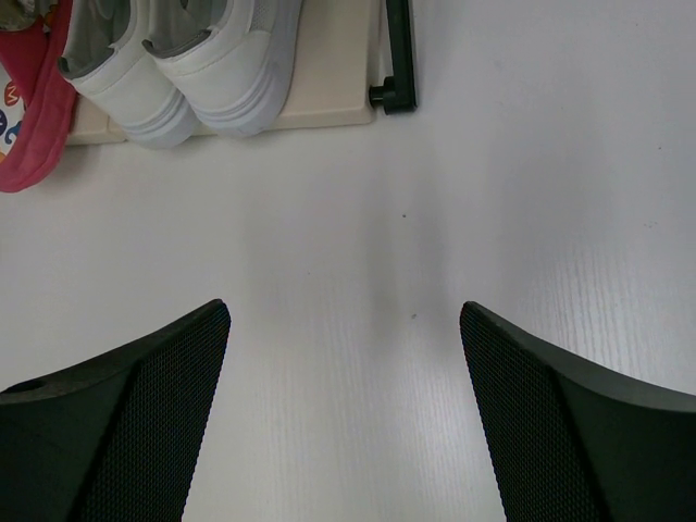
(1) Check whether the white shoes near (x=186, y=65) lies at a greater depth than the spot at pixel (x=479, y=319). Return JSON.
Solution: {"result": true}
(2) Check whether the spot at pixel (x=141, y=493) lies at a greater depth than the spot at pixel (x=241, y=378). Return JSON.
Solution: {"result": false}
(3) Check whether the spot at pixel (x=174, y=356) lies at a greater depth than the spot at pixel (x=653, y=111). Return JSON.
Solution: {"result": false}
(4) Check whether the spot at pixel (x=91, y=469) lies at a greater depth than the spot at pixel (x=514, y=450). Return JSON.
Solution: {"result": false}
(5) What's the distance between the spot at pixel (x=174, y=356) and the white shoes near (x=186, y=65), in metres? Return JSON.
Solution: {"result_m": 0.187}
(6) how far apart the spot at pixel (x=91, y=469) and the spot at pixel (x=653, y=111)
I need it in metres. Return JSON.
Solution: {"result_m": 0.326}
